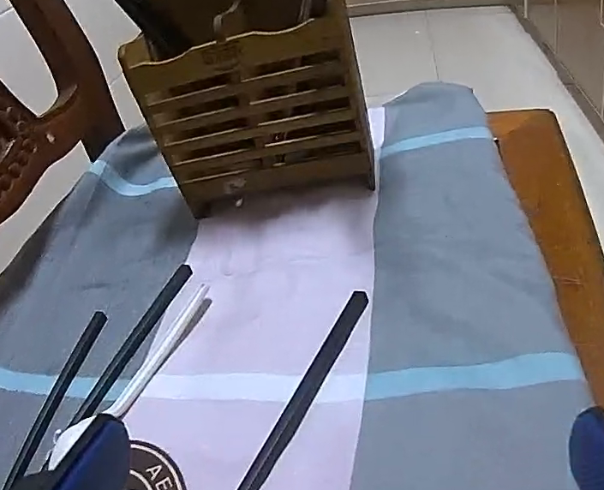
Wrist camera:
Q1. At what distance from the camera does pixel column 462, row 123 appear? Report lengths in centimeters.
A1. 37.4 cm

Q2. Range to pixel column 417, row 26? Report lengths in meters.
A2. 1.907 m

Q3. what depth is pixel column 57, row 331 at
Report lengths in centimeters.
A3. 33.0 cm

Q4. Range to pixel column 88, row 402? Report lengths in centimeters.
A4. 27.2 cm

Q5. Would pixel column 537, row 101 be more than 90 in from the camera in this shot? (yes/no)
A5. no

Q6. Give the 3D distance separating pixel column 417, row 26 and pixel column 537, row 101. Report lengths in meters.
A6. 0.811 m

